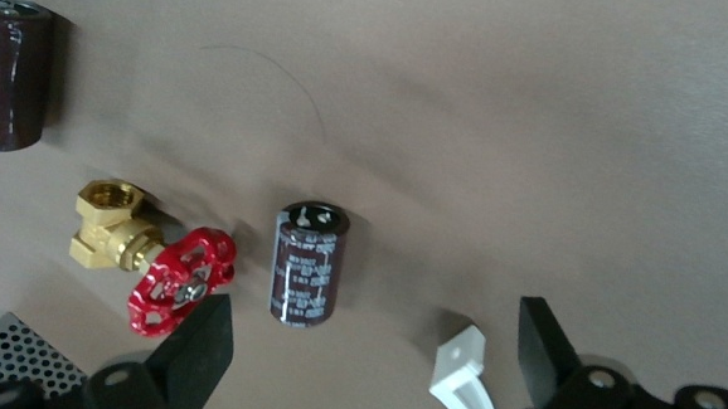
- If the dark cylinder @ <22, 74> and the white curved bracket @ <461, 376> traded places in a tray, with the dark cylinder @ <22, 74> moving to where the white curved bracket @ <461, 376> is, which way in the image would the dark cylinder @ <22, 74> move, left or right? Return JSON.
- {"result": "right"}
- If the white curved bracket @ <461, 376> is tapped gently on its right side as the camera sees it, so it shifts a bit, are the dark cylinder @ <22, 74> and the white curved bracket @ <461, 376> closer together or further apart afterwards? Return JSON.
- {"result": "closer together"}
